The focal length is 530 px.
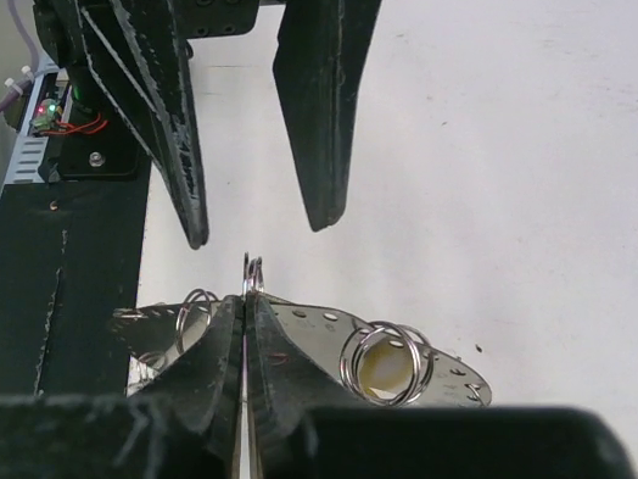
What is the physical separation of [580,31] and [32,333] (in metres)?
0.624

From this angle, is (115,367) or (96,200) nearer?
(115,367)

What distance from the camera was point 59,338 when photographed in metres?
0.357

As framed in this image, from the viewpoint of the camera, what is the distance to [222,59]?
53.5 cm

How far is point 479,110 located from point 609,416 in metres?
0.288

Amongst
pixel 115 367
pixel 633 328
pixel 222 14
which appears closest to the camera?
pixel 222 14

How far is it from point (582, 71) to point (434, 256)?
11.58 inches

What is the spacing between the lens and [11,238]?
395 mm

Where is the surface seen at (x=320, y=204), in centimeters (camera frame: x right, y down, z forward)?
(0.0, -1.1, 16.4)

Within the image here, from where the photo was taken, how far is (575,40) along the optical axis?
60.1 centimetres

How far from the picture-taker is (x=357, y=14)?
0.145 meters

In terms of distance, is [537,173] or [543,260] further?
[537,173]

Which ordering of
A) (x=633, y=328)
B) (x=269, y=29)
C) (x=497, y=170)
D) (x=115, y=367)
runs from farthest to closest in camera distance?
(x=269, y=29), (x=497, y=170), (x=633, y=328), (x=115, y=367)

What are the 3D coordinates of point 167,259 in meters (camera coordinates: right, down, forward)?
(-0.120, 0.015, 0.402)

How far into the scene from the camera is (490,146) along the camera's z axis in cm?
50.2

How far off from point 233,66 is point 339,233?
0.223 m

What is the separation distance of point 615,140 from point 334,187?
1.493 ft

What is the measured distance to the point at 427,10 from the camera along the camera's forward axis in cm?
61.0

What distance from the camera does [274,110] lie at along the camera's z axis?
50.3 centimetres

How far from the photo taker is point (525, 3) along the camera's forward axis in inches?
24.95

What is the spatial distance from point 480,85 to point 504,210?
0.153 meters

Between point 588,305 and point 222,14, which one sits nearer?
point 222,14

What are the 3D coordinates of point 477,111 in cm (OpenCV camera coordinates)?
(14.9, -12.2, 52.6)
